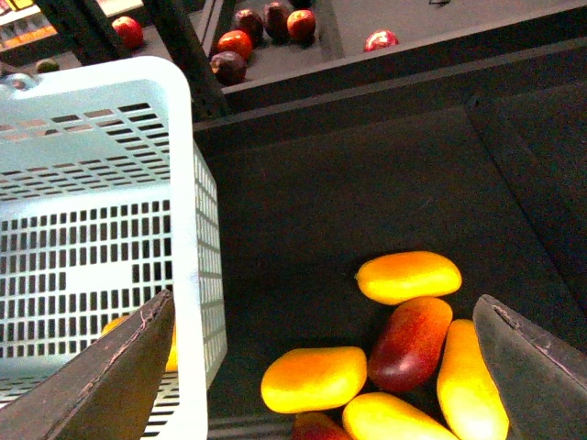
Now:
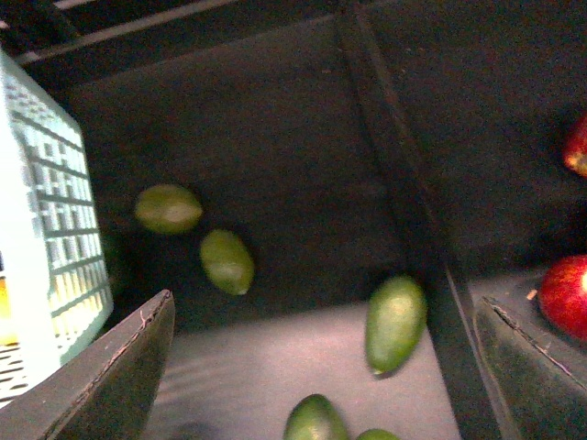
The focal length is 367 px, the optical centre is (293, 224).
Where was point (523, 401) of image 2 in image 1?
on the gripper
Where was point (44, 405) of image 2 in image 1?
on the gripper
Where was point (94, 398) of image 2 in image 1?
on the gripper
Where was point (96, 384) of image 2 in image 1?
on the gripper
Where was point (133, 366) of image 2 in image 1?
on the gripper
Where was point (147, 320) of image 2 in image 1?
on the gripper
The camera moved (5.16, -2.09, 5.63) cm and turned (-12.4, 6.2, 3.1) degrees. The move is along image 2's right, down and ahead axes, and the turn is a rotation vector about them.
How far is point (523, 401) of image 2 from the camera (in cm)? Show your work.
Same point in image 1: it moves with the camera, so can't triangulate
Estimated depth ≈ 8.2 cm
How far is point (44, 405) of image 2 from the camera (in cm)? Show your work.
Same point in image 1: it moves with the camera, so can't triangulate
Estimated depth ≈ 6.1 cm
